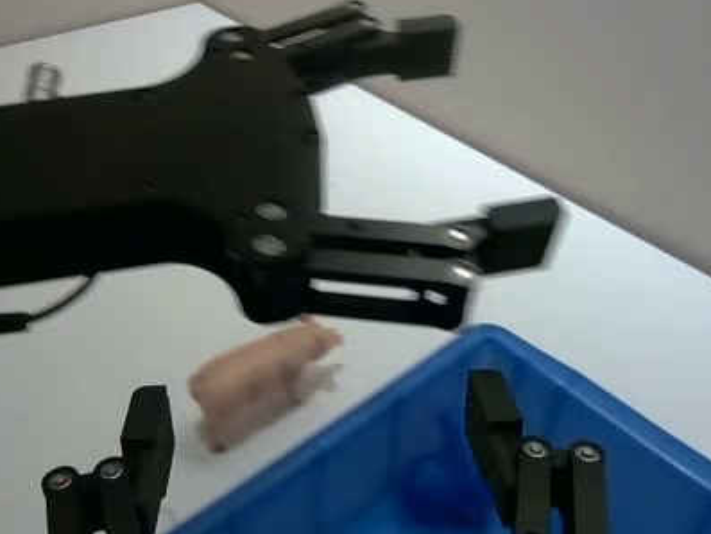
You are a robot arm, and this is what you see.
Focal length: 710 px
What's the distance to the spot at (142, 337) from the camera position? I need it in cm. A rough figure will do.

44 cm

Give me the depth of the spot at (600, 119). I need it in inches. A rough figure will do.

22 in

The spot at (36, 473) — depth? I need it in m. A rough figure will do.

0.36 m

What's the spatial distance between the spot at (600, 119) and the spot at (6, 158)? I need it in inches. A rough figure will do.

19 in

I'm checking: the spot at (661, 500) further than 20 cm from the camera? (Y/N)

Y

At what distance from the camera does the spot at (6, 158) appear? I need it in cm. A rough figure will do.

16 cm

